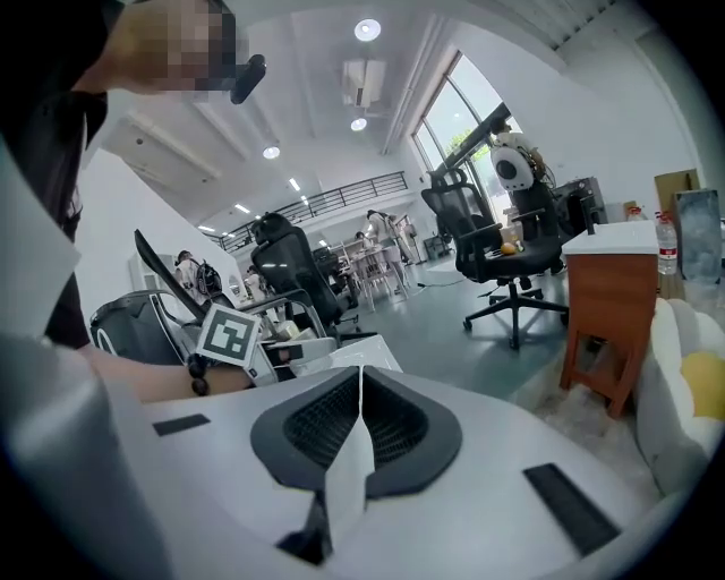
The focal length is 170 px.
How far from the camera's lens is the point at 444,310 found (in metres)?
1.544

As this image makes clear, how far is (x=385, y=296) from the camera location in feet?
9.691

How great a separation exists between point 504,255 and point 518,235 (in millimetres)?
2347

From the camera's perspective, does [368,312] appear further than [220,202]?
No

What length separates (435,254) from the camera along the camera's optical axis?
18.270 ft

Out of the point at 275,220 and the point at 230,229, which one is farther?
the point at 230,229

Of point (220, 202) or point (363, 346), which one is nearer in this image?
point (363, 346)

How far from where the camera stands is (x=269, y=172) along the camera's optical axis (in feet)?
16.943

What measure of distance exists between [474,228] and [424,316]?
919 millimetres

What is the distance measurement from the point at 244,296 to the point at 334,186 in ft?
15.884

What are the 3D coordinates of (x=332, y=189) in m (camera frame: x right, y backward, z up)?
(-1.127, -5.796, 3.614)

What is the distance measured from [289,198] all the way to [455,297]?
6.596 metres

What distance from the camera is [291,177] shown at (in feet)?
17.945

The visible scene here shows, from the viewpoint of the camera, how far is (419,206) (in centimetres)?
571.8

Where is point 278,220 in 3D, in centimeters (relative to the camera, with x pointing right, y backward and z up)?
(-51.5, -94.2, 40.8)

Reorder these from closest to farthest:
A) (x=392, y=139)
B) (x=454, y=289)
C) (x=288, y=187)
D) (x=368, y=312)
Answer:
(x=454, y=289)
(x=368, y=312)
(x=392, y=139)
(x=288, y=187)

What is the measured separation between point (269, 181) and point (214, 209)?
2.484 metres

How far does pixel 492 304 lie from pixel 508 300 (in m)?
0.372

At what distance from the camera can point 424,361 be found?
95.2 centimetres

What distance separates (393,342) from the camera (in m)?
1.323

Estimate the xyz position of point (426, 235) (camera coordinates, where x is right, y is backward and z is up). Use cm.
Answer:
(234.6, -598.0, 193.6)

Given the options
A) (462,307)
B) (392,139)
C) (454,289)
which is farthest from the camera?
(392,139)

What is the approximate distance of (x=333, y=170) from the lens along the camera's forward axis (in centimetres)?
561.6
